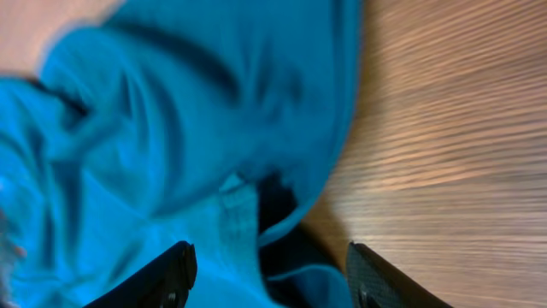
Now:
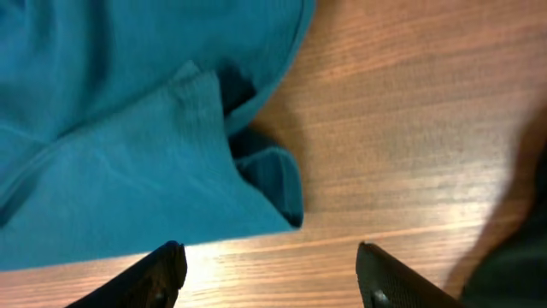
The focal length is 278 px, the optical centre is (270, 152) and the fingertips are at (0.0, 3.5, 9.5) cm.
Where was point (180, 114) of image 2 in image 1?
[225, 222]
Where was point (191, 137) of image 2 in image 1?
[231, 246]
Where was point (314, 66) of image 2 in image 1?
[360, 176]
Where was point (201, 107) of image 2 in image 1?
[240, 219]
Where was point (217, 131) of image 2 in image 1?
[251, 247]
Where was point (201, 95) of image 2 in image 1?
[241, 207]
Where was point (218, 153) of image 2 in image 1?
[251, 269]
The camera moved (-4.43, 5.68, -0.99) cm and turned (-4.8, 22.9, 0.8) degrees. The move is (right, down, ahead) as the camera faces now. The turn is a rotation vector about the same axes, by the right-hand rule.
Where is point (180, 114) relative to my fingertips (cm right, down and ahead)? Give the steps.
Match in image 1: (225, 222)
Lens distortion: small
Without the rotation = (225, 222) rotated by (4.8, -22.9, -0.8) degrees = (99, 208)
Disparity in y = 208 - 114 = 94 px
Pixels from centre = 208 - 152 = 56 px
Depth = (focal length * move down - pixels from centre * move ahead) / disparity = (278 * 5.68 - 56 * (-0.99)) / 94 = (1579.04 - (-55.44)) / 94 = 1634.48 / 94 = 17.4 cm
Right of the camera = (x - centre x) * depth / focal length = (180 - 270) * 17.4 / 278 = -5.6 cm
Down from the camera = (y - centre y) * depth / focal length = (114 - 152) * 17.4 / 278 = -2.4 cm
From the fingertips = (right, down, depth) - fingertips = (-5.6, -2.4, 17.4) - (0.0, 3.5, 9.5) = (-5.6, -5.9, 7.9) cm
Would closing now pinch that exact spot? no
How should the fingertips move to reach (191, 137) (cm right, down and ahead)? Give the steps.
Match in image 1: (231, 246)
Lens distortion: small
Without the rotation = (231, 246) rotated by (4.8, -22.9, -0.8) degrees = (108, 234)
Disparity in y = 234 - 137 = 97 px
Pixels from centre = 234 - 152 = 82 px
Depth = (focal length * move down - pixels from centre * move ahead) / disparity = (278 * 5.68 - 82 * (-0.99)) / 97 = (1579.04 - (-81.18)) / 97 = 1660.22 / 97 = 17.1 cm
Right of the camera = (x - centre x) * depth / focal length = (191 - 270) * 17.1 / 278 = -4.9 cm
Down from the camera = (y - centre y) * depth / focal length = (137 - 152) * 17.1 / 278 = -0.9 cm
From the fingertips = (right, down, depth) - fingertips = (-4.9, -0.9, 17.1) - (0.0, 3.5, 9.5) = (-4.9, -4.4, 7.6) cm
Would closing now pinch that exact spot? no
